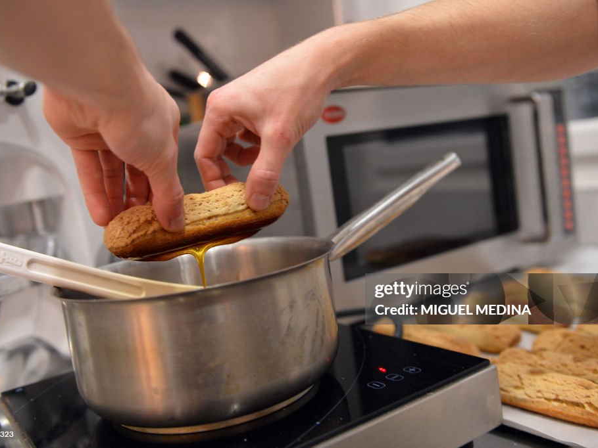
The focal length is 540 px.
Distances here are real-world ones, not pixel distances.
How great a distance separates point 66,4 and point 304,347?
0.32m

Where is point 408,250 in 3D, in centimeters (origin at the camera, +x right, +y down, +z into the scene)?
(21, 5, 100)

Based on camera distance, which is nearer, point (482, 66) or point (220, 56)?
point (482, 66)

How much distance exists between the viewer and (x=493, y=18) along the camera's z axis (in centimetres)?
66

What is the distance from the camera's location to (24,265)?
433 millimetres

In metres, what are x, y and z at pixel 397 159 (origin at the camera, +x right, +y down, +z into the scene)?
(0.18, -0.12, 1.00)

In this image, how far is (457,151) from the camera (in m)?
1.10

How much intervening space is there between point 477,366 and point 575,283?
0.45 metres

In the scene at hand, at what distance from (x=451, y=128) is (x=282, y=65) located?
620 mm

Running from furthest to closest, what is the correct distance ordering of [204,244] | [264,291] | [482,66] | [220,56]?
[220,56]
[482,66]
[204,244]
[264,291]

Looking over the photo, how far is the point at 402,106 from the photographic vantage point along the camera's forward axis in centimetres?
100

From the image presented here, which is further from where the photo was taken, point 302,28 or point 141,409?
point 302,28

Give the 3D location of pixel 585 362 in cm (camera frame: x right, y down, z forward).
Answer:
(33, 16, 62)

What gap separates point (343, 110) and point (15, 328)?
613 mm

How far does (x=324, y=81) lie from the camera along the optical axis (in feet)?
1.87

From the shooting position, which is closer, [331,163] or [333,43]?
[333,43]

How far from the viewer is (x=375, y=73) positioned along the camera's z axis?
0.64 m

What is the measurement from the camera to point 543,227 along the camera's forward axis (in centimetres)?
118

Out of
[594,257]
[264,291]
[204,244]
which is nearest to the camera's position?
[264,291]

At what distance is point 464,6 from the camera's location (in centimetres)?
67

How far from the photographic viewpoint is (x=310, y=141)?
2.84ft

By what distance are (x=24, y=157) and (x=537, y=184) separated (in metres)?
1.00

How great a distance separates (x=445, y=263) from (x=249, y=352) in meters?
0.69
